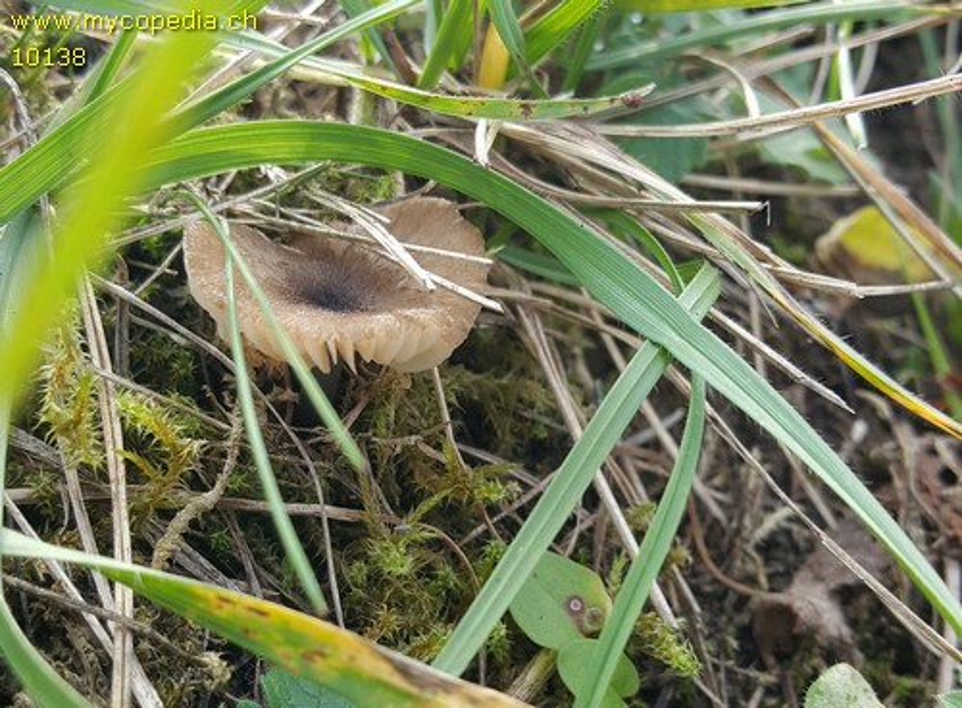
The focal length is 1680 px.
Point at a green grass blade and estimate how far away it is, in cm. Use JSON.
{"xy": [566, 487], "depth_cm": 14.7}
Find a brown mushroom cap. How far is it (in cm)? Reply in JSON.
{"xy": [347, 287], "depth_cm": 17.6}
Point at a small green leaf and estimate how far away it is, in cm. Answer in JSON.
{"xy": [560, 603], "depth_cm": 16.9}
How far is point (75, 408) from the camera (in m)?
0.16
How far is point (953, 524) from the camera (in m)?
0.20
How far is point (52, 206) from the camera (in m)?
0.16
